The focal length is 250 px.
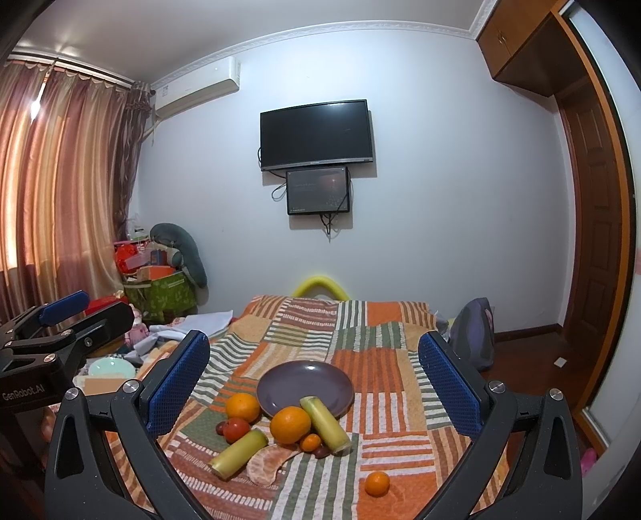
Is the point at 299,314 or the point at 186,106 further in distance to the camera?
the point at 186,106

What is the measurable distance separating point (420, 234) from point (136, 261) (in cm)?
196.7

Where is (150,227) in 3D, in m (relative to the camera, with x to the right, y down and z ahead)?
(-1.473, -0.346, 1.873)

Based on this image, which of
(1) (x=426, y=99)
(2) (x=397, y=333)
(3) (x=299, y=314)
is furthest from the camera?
(1) (x=426, y=99)

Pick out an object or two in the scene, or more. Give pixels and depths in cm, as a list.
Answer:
- purple plate (305, 386): 48.0 cm
- peeled segment (267, 464): 26.5 cm
- red fruit (236, 430): 31.6 cm

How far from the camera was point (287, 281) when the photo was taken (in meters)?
1.701

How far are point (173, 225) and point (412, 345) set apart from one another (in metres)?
1.796

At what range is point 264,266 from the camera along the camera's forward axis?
171.6 cm

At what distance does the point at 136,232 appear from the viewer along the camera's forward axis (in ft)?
5.813

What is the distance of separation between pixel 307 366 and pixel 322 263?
112.5 centimetres

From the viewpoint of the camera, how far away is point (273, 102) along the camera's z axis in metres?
1.493

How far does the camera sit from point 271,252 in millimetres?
1688

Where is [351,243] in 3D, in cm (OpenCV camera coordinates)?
(24.3, -14.0, 156.9)

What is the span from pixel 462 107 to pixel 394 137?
1.968ft

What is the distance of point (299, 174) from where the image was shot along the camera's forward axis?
4.844ft

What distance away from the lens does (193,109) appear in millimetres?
1621

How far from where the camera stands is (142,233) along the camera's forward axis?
1792 mm

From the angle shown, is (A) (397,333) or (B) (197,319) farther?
(B) (197,319)
